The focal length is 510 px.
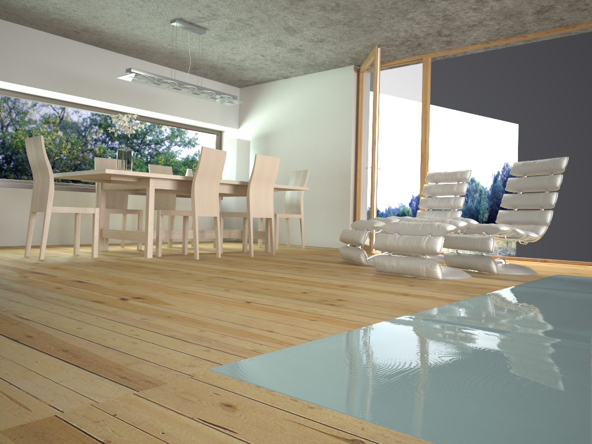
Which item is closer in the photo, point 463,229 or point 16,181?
point 463,229

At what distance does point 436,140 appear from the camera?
20.3 feet

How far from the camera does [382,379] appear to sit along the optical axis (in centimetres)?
130

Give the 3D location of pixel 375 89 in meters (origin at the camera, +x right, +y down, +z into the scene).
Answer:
(0.93, -1.37, 5.97)

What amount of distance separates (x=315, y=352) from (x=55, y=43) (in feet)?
18.9

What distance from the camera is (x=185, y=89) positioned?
5.46 meters

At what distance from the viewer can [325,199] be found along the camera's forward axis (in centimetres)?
706

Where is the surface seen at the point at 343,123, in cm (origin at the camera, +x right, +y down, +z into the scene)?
(64, -112, 691)

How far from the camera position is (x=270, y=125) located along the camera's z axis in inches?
306

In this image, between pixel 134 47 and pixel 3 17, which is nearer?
pixel 3 17

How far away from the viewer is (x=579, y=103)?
5215 mm

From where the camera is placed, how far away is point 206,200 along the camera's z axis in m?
4.75

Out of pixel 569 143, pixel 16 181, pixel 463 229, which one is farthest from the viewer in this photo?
pixel 16 181

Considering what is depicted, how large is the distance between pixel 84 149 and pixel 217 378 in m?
6.12

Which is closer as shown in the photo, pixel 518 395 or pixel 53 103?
pixel 518 395

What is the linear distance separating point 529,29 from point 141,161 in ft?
17.1

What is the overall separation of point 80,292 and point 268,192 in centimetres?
293

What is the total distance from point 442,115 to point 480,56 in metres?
0.77

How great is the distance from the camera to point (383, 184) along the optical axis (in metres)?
24.7

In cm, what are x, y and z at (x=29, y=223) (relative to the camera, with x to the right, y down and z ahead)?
(-230, 15, 442)

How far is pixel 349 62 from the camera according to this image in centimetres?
673

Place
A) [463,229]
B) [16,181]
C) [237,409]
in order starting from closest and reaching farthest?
[237,409] → [463,229] → [16,181]

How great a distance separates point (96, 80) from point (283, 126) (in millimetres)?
2639
